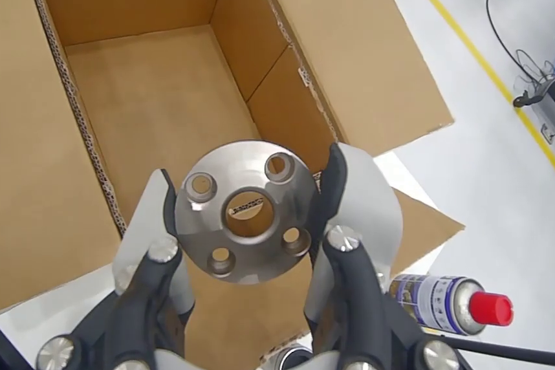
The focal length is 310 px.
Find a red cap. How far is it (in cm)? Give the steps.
Position in the image: (491, 309)
Edges: (469, 306), (513, 310)
Apparent size = √((513 − 469)² + (310 − 306)²) = 44 px
Real size ≈ 4.4 cm
Distance = focal length × real size / apparent size = 310 × 4.4 / 44 = 31.0 cm
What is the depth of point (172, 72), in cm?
44.6
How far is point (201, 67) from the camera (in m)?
0.46
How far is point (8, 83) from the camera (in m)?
0.23
